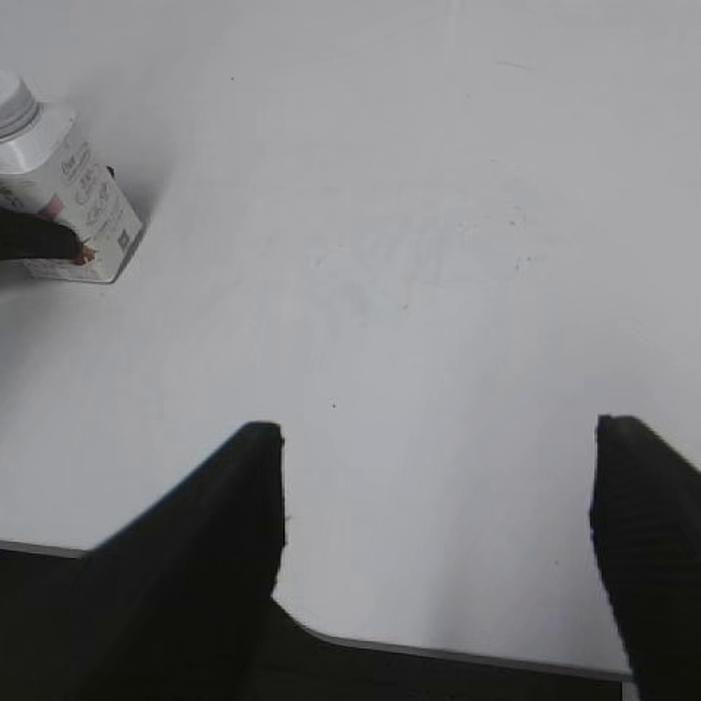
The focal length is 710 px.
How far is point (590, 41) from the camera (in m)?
0.58
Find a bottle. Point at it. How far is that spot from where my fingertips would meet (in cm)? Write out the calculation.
Where the fingertips would meet: pixel (440, 474), depth ≈ 12.1 cm
Bottle: pixel (59, 189), depth ≈ 39.5 cm
Forward = object depth − fingertip depth = 39.5 − 12.1 = 27.4 cm
Right of the fingertips ≈ -21.1 cm
Down from the fingertips ≈ -9.9 cm
Total distance = √(forward² + right² + down²) = √(27.4² + (-21.1)² + (-9.9)²) = 36.0 cm
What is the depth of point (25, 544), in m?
0.35
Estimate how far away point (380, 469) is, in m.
0.36
